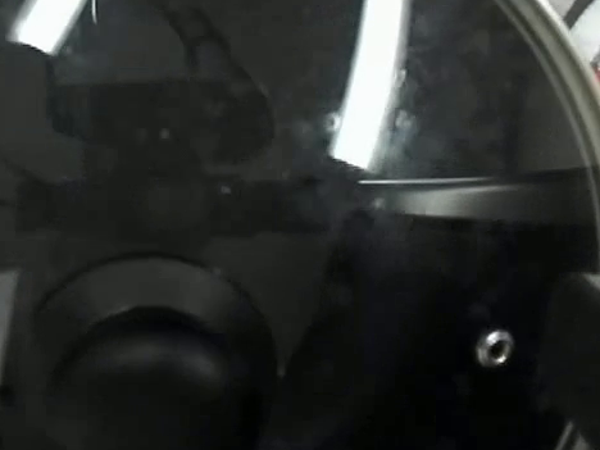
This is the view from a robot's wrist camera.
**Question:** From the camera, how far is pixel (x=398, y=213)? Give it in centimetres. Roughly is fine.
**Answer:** 24 centimetres.

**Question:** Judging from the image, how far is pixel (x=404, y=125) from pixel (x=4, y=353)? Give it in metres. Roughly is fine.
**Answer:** 0.14 metres.

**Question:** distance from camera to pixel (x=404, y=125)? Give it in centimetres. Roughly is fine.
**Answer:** 24 centimetres.

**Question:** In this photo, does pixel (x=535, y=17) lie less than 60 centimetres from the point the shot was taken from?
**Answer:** Yes.

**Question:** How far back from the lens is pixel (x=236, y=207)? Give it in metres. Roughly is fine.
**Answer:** 0.24 metres.

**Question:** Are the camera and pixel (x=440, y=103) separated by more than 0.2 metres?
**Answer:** Yes.

